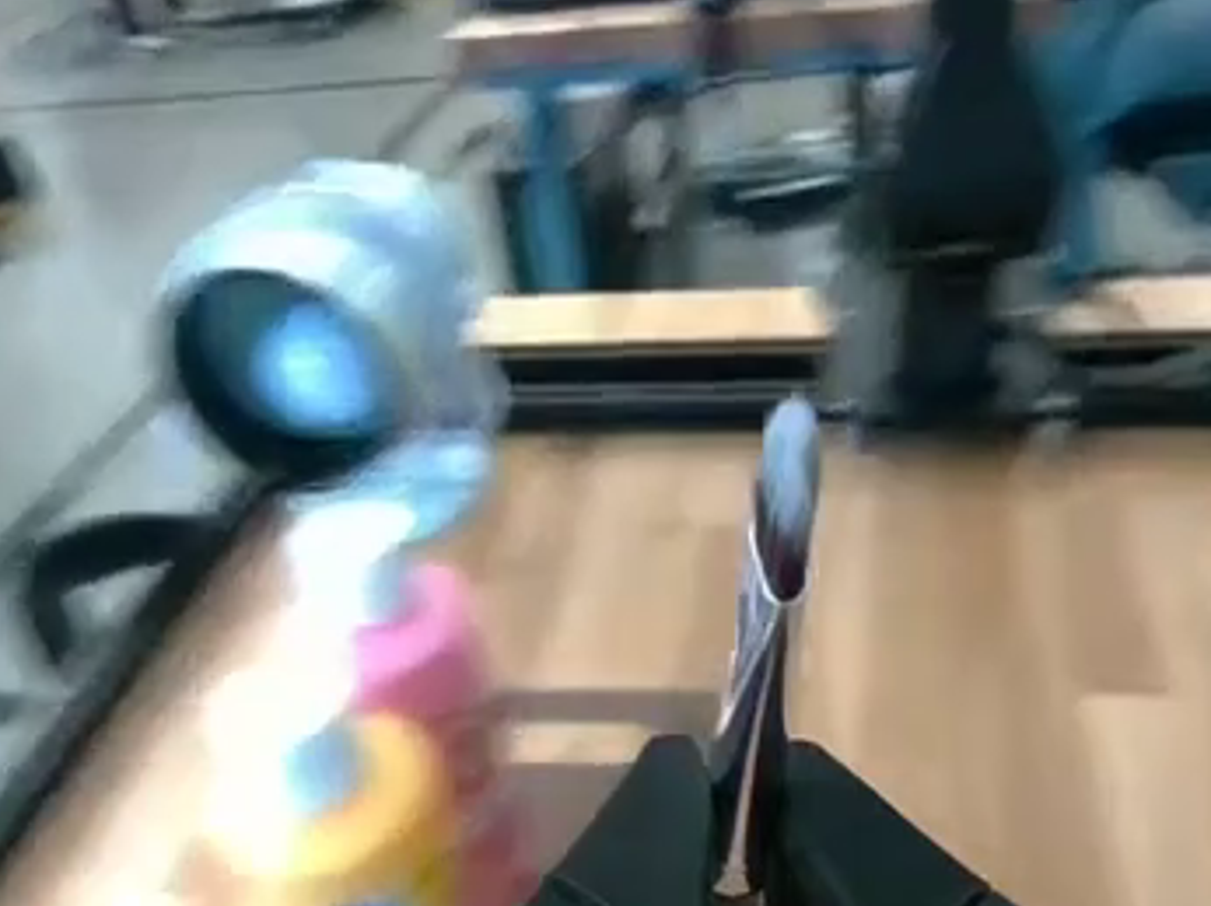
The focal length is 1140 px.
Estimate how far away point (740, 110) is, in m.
2.96
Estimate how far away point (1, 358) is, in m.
3.03
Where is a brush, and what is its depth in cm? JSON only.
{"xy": [743, 802], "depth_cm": 9.3}
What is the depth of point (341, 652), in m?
0.30
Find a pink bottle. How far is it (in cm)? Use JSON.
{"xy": [400, 596], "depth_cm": 29.7}
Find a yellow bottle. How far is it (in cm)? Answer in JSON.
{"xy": [330, 823], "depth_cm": 25.1}
